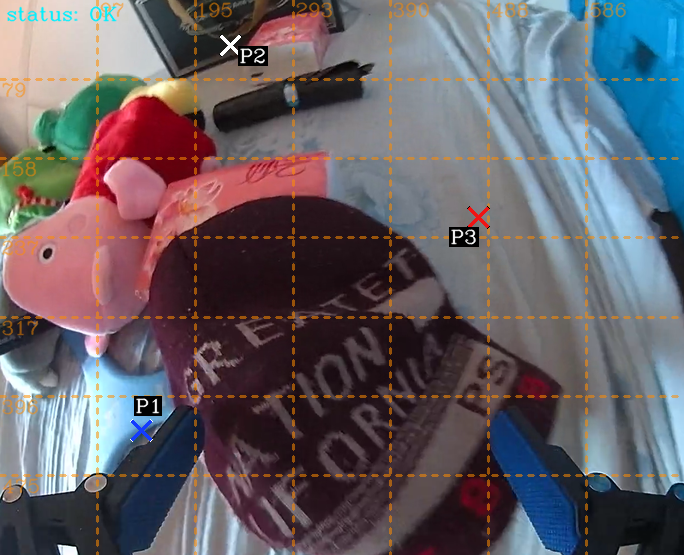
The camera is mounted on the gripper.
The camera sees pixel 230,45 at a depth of 395 mm.
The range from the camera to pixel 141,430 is 171 mm.
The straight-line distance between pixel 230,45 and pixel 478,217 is 434 mm.
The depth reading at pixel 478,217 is 188 mm.
